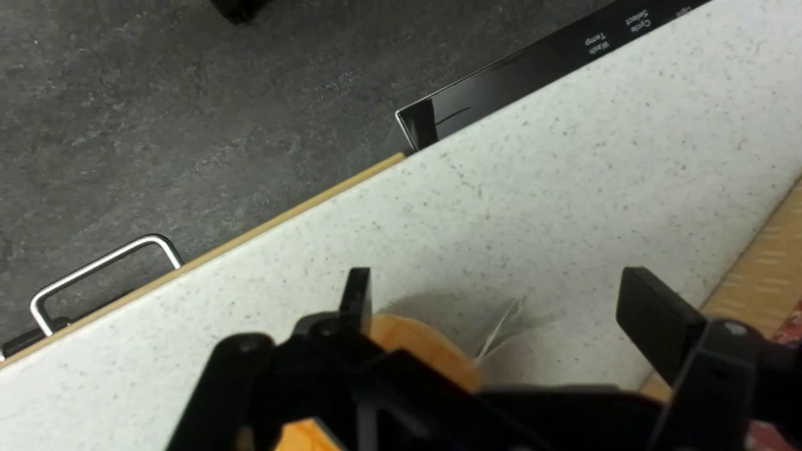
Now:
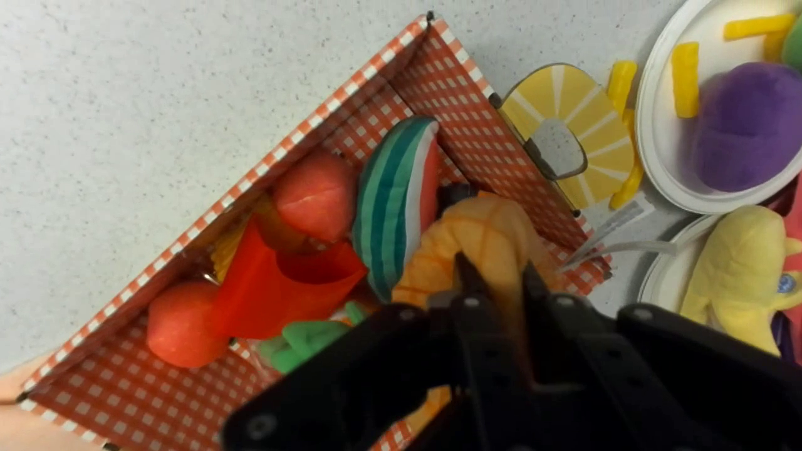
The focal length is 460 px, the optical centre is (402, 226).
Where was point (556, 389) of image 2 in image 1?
on the gripper
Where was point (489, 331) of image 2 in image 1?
on the gripper
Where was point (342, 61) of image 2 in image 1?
[764, 161]
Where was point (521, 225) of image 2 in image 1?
moved
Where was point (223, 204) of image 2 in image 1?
out of view
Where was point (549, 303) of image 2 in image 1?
on the gripper
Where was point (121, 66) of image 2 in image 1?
[536, 221]
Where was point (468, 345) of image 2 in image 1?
on the gripper
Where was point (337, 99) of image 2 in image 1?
out of view
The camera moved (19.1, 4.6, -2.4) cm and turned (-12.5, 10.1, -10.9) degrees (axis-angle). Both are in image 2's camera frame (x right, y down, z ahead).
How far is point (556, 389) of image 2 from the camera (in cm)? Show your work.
In image 1: it moves with the camera, so can't triangulate
Depth ≈ 9.7 cm
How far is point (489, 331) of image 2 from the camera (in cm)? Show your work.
In image 1: it moves with the camera, so can't triangulate
Depth ≈ 10.9 cm
